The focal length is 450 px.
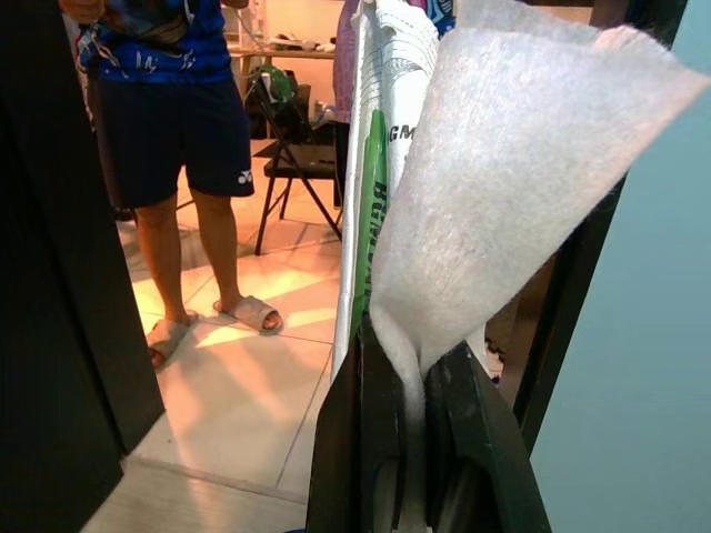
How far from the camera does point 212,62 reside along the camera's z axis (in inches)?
40.96

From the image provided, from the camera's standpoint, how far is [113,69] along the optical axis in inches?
37.98

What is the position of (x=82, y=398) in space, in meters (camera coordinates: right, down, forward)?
(-0.524, 0.263, 0.859)

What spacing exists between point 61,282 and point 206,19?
635mm

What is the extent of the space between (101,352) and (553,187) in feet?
3.310

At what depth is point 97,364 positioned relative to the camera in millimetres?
885

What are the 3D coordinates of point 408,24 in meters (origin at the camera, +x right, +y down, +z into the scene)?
(0.016, -0.073, 0.141)

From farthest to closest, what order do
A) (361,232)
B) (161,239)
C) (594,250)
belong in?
(161,239) > (594,250) > (361,232)

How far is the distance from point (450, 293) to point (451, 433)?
0.066ft

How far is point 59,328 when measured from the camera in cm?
80.3

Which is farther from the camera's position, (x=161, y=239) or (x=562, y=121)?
(x=161, y=239)

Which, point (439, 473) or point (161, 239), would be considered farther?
point (161, 239)

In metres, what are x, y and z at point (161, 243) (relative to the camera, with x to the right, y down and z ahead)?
(-0.522, -0.044, 1.205)

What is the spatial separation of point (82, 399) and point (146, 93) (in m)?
0.650

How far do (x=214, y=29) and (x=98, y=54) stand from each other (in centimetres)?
25.2

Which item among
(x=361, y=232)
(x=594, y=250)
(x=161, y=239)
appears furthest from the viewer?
(x=161, y=239)

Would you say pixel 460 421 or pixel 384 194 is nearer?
pixel 460 421

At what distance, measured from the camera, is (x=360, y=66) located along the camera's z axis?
0.144m

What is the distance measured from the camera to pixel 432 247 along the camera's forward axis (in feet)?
0.213

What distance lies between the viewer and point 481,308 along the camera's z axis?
69 mm

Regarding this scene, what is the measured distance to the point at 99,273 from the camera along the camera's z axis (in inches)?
34.26

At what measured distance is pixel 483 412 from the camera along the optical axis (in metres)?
0.067

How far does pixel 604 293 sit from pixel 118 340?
89.3cm
